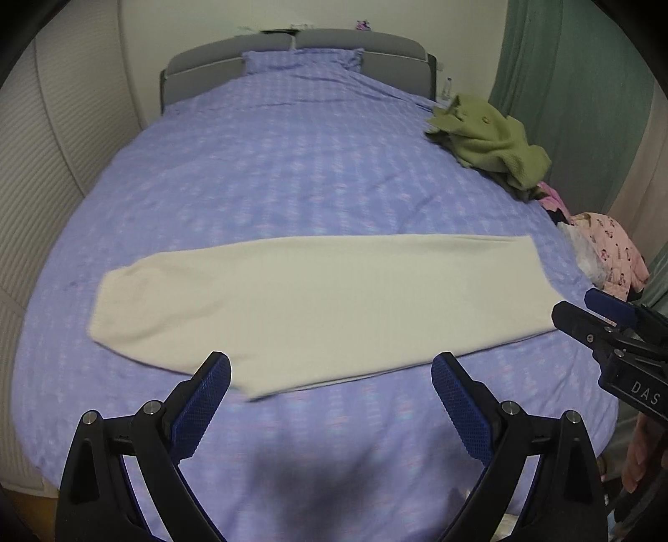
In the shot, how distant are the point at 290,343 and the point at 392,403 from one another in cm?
16.7

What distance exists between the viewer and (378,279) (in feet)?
1.383

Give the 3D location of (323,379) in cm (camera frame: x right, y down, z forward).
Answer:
(-0.9, 12.8, 32.6)

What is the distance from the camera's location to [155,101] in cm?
131.7

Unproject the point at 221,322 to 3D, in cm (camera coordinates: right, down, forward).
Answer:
(-16.5, 6.0, 36.1)

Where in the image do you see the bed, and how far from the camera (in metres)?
(292, 158), 0.619 metres

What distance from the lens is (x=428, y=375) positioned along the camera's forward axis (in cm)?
34.6

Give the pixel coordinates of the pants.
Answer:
[326, 304]

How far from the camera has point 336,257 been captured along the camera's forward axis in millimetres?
438

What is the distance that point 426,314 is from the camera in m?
0.389

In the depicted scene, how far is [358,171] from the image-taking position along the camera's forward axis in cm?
60.2

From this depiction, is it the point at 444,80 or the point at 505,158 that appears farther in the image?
the point at 444,80

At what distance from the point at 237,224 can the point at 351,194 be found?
25.5 cm

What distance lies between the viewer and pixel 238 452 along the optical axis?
0.276 m

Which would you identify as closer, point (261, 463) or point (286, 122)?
point (261, 463)

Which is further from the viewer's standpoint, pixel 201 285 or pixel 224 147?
pixel 224 147

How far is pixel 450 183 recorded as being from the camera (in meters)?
0.611

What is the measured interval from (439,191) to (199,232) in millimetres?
571

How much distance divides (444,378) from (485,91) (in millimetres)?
2491
